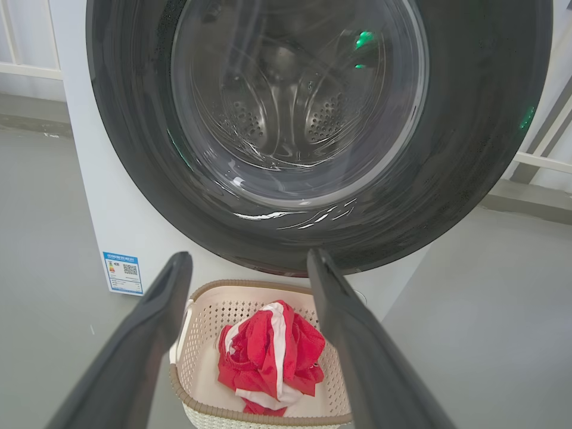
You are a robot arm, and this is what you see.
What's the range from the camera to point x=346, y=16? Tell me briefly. From the lens, point x=346, y=16 is about 14.2 in away.
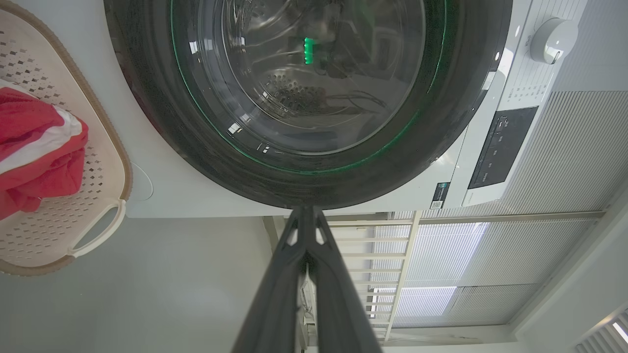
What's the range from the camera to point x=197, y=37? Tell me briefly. From the lens, point x=197, y=37 is about 12.5 in away.
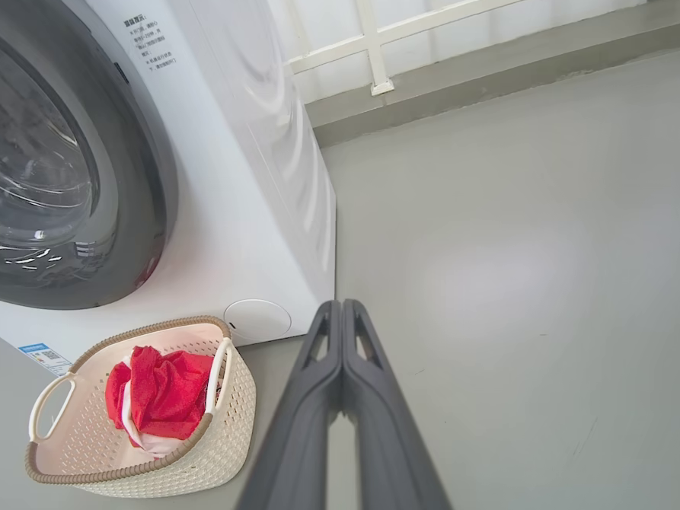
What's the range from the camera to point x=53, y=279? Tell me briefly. From the lens, point x=53, y=279 is about 20.0 in away.
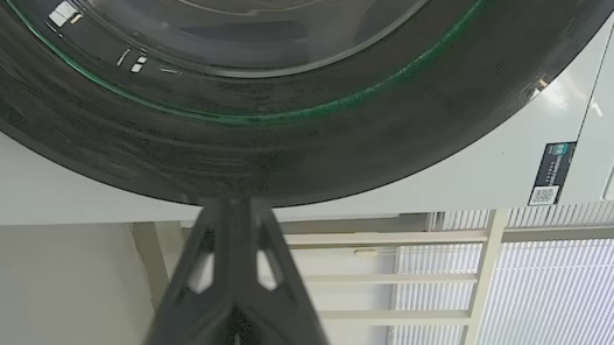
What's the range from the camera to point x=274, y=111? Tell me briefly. From the lens, point x=274, y=111 is about 15.7 in away.
